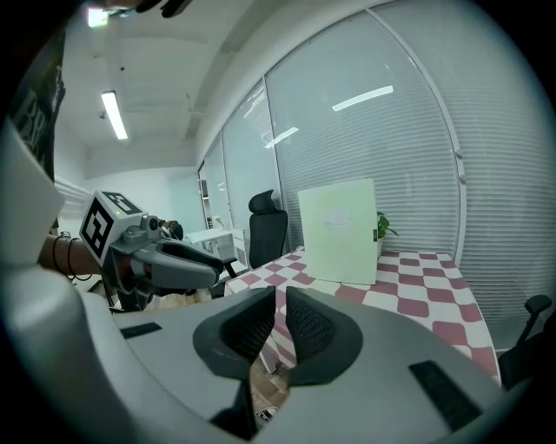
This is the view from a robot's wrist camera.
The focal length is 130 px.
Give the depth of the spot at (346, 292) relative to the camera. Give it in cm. 34.6 cm
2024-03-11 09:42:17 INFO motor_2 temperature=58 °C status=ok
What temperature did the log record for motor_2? 58 °C
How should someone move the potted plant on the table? Lift it by the pot, keeping it upright
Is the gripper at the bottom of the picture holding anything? Nothing that I can see
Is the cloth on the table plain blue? No, it has a red and white checked pattern.
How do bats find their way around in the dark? Many bats use echolocation, making high-pitched calls and listening for the echoes.
